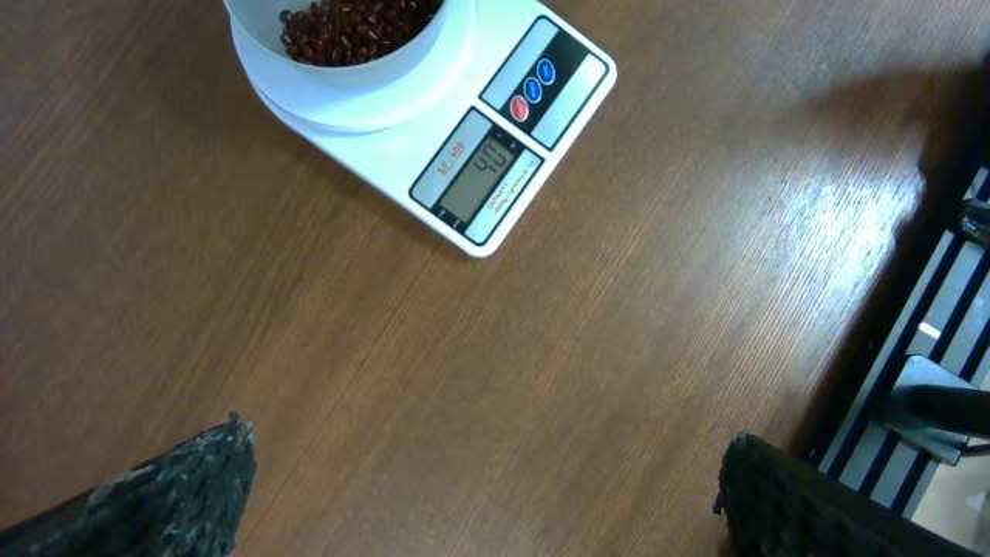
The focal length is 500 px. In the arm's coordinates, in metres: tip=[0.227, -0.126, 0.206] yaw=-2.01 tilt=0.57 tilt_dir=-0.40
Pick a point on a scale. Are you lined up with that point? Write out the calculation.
Scale: pixel (452, 129)
Spot straight below the gripper: (501, 375)
Offset right in the image: about -0.031 m
Offset up in the image: about 0.147 m
Image right, in the arm's axes = (cos(yaw), sin(yaw)) = (cos(-2.01), sin(-2.01)) = (-0.425, -0.905)
Image up, in the arm's axes = (-sin(yaw), cos(yaw)) = (0.905, -0.425)
Move = offset right * image right + offset up * image up = -0.031 * (-0.425, -0.905) + 0.147 * (0.905, -0.425) = (0.146, -0.034) m
Goal = tip + move = (0.227, -0.126) + (0.146, -0.034) = (0.373, -0.160) m
Length of the move = sqrt(0.146^2 + (-0.034)^2) = 0.150 m
Lined up (within 0.02 m)? 0.150 >= 0.02, so no
